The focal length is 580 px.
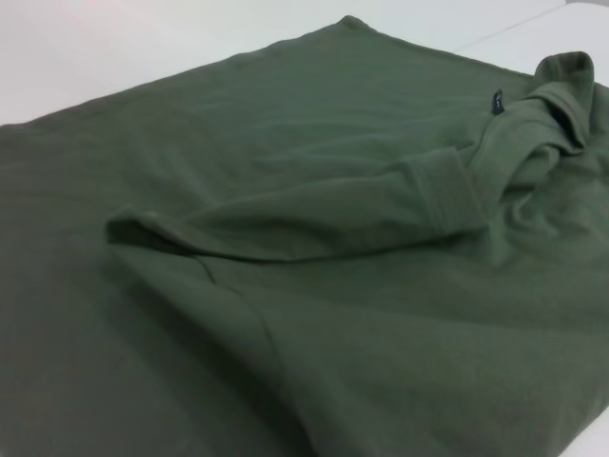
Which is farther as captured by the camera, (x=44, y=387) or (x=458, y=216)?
(x=458, y=216)

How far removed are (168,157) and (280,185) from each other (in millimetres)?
86

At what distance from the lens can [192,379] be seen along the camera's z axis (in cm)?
25.1

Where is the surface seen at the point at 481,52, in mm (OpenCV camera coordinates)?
(187, -184, 598)

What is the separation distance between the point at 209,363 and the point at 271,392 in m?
0.03

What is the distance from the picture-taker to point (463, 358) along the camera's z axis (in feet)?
0.87

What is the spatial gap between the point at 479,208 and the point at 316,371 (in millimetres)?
165

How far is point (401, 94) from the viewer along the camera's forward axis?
1.628ft

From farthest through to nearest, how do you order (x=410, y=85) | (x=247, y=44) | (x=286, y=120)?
(x=247, y=44)
(x=410, y=85)
(x=286, y=120)

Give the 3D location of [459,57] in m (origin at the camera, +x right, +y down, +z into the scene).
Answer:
(0.159, -0.174, 0.578)

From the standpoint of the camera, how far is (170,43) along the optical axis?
0.59 meters

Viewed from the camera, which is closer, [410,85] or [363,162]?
[363,162]

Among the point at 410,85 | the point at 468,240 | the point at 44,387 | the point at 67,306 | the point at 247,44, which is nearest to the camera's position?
the point at 44,387

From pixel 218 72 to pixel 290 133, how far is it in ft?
0.46

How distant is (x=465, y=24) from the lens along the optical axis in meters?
0.67

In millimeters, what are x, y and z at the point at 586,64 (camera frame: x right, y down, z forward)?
(237, -139, 482)

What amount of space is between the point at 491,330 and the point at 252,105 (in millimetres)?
280

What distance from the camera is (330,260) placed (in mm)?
321

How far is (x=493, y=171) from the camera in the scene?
15.02 inches

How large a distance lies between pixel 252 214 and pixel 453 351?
14.4cm

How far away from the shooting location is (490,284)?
0.31 metres

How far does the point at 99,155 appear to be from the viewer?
0.41 metres
